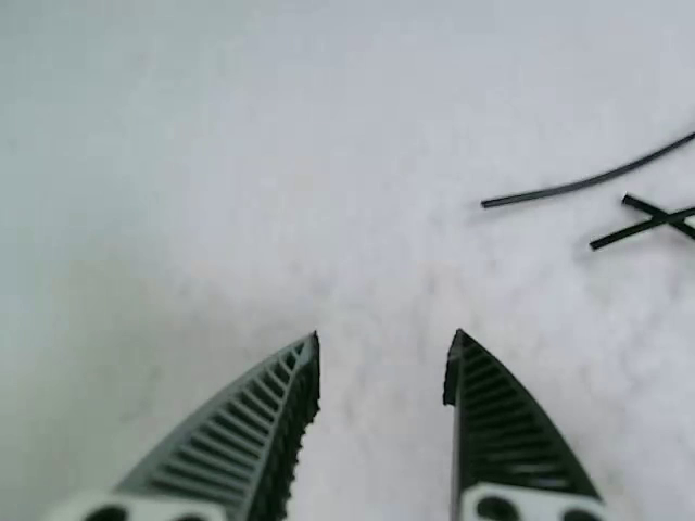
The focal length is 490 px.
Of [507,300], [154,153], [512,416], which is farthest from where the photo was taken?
[154,153]

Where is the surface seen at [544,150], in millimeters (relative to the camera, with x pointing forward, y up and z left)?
(208, 44, -87)

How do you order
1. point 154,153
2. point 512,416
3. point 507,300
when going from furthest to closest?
point 154,153
point 507,300
point 512,416

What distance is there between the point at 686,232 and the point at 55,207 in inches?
10.34

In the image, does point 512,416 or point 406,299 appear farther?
point 406,299

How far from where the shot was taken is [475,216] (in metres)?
0.20

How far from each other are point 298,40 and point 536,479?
0.697 ft

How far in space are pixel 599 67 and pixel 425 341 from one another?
144 millimetres

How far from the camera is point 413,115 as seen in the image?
21.8 centimetres

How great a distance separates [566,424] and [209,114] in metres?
0.20

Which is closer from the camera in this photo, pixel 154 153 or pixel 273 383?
pixel 273 383

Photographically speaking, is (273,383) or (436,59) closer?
(273,383)

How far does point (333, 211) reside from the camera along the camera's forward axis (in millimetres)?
209

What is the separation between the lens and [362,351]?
0.19m

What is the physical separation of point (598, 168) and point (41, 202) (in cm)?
24.1

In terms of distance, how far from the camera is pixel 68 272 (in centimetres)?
21.1

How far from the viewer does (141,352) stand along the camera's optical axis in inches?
7.79

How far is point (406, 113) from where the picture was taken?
0.22 meters

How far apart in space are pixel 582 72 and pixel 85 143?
0.23m

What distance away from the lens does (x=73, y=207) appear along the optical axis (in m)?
0.22

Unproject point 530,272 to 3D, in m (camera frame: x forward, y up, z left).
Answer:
(0.194, -0.007, -0.076)

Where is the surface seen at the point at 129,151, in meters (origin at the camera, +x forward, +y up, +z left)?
(0.225, 0.047, 0.094)

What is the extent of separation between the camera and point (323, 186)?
0.697ft
